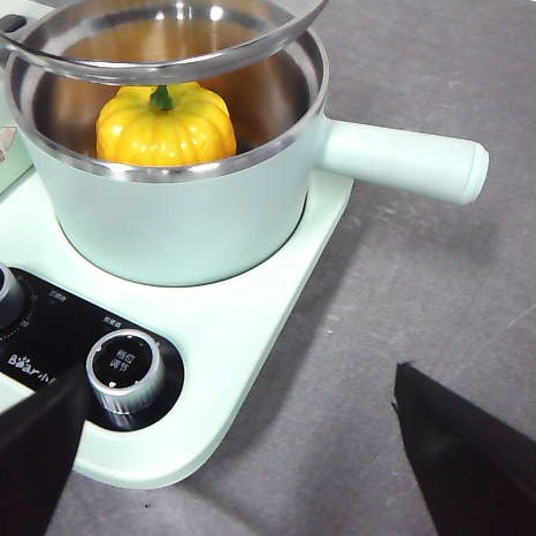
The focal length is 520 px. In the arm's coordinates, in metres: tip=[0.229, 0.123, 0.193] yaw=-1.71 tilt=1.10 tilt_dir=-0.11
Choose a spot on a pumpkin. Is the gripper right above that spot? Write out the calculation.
Pumpkin: pixel (166, 124)
Where the gripper would land: below the picture
Error right in the picture ≈ -0.044 m
Error up in the picture ≈ 0.185 m
Picture right, in the arm's axes = (cos(yaw), sin(yaw)) = (cos(-1.71), sin(-1.71)) = (-0.139, -0.990)
Picture up, in the arm's axes = (-sin(yaw), cos(yaw)) = (0.990, -0.139)
Move = error right * picture right + error up * picture up = -0.044 * (-0.139, -0.990) + 0.185 * (0.990, -0.139) = (0.189, 0.018) m
Target = tip + move = (0.229, 0.123) + (0.189, 0.018) = (0.418, 0.141) m
Length of the move = sqrt(0.189^2 + 0.018^2) = 0.190 m
Lined up (within 0.02 m)? 0.190 >= 0.02, so no
